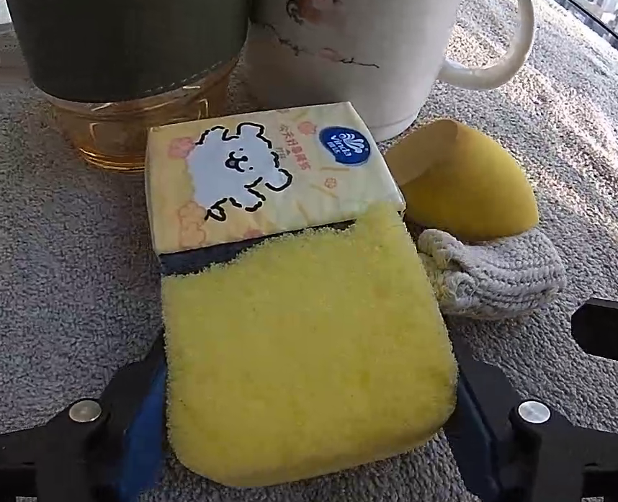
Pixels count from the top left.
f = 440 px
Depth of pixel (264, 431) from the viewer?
9.0 centimeters.

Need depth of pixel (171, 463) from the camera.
10.7 centimeters.

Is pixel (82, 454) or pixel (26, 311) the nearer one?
Pixel (82, 454).

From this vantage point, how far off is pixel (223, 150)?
13.6 centimeters.

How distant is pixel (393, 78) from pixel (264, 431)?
12.8 centimeters.

